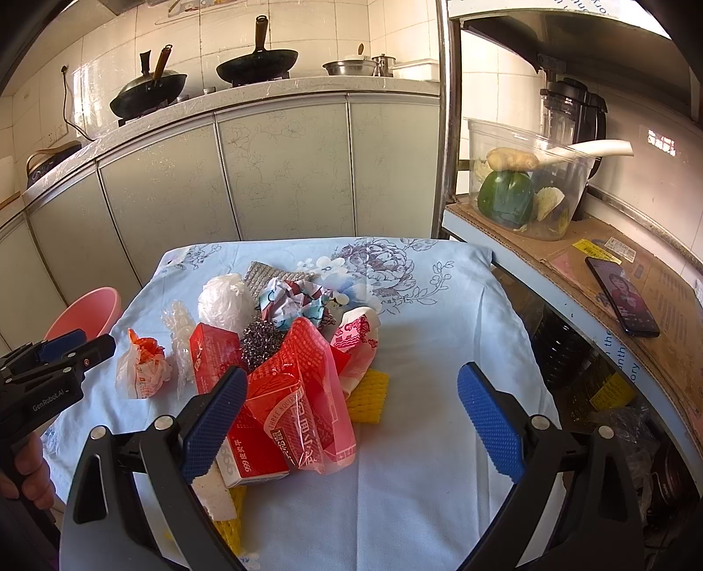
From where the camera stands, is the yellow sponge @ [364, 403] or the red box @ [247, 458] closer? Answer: red box
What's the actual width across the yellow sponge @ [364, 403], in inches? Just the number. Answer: 1.0
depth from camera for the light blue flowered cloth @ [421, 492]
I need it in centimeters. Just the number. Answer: 14.4
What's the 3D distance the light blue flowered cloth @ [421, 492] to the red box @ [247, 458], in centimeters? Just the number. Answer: 11.9
